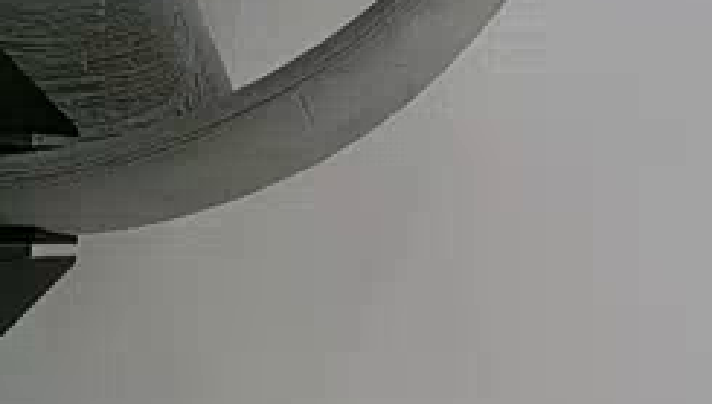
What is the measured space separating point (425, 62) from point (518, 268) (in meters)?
0.176

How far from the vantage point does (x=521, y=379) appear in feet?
0.910

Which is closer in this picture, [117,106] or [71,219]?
[71,219]

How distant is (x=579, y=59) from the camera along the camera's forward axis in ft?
0.921

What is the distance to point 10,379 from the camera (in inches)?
11.57

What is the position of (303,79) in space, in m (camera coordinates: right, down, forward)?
(-0.010, -0.022, 0.113)

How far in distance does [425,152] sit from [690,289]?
127mm

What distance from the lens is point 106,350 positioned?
0.291 m

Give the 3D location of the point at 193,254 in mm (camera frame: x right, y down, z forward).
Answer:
(-76, 24, 290)

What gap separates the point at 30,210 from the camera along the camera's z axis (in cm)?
11.8

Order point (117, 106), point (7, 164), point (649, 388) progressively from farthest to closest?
point (649, 388) > point (117, 106) > point (7, 164)

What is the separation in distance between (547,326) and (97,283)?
0.207m

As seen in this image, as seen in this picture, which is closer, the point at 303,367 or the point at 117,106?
the point at 117,106

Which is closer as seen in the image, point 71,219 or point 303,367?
point 71,219

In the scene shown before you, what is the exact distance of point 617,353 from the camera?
0.275 meters

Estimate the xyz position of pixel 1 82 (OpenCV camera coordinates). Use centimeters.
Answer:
(-6.9, -2.3, 11.7)

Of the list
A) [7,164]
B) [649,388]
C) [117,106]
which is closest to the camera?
[7,164]

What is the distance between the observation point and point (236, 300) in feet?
0.944

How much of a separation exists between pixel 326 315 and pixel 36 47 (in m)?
0.176

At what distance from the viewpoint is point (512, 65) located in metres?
0.283

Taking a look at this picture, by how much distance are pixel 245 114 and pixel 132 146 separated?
21mm

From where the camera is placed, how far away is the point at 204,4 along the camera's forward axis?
0.294 meters

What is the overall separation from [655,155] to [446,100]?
0.093 meters
